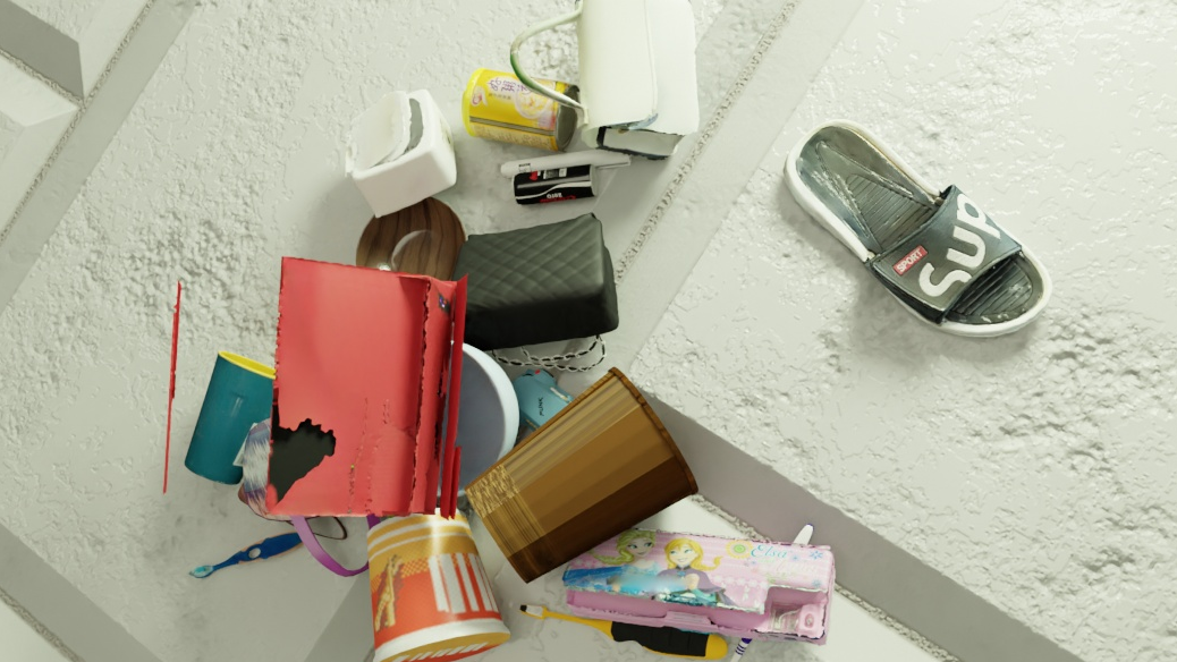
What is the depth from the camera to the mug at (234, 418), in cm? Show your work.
Edges: (251, 360), (213, 481)
Real size parallel to the image plane: about 12.9 cm
Apparent size = sqrt((251 - 213)^2 + (481 - 360)^2) = 127 px
Focal length: about 1040 px
Depth = focal length * real size / apparent size = 1040 * 12.9 / 127 = 105.6 cm
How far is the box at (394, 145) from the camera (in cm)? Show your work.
Edges: (346, 173), (449, 126)
Real size parallel to the image plane: about 11.1 cm
Apparent size = sqrt((449 - 346)^2 + (173 - 126)^2) = 113 px
Depth = focal length * real size / apparent size = 1040 * 11.1 / 113 = 102.2 cm
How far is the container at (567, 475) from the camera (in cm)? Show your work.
Edges: (492, 538), (663, 425)
Real size parallel to the image plane: about 17.8 cm
Apparent size = sqrt((663 - 492)^2 + (538 - 425)^2) = 205 px
Depth = focal length * real size / apparent size = 1040 * 17.8 / 205 = 90.3 cm
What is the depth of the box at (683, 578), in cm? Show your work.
Edges: (564, 571), (830, 596)
Real size parallel to the image plane: about 23.1 cm
Apparent size = sqrt((830 - 564)^2 + (596 - 571)^2) = 267 px
Depth = focal length * real size / apparent size = 1040 * 23.1 / 267 = 90.0 cm
